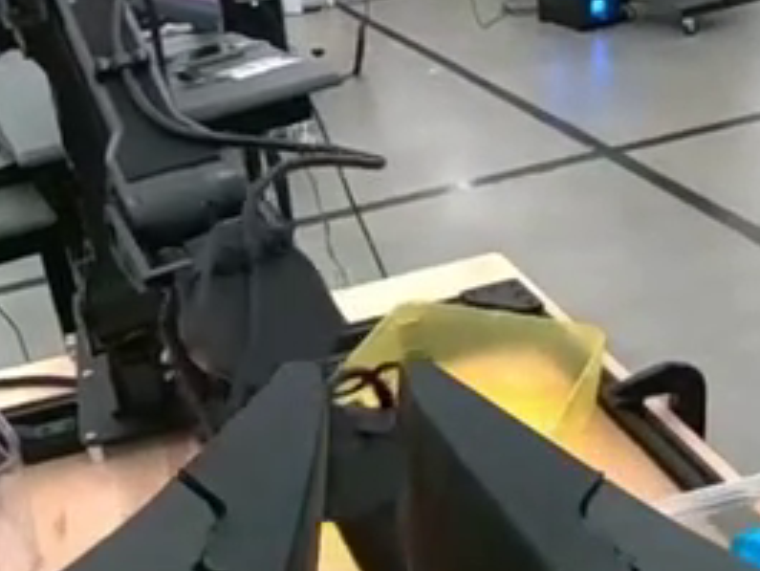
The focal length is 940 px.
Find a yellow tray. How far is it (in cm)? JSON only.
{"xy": [520, 360], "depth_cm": 82.3}
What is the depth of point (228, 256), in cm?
41.7
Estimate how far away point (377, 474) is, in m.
0.445
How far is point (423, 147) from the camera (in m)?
3.850
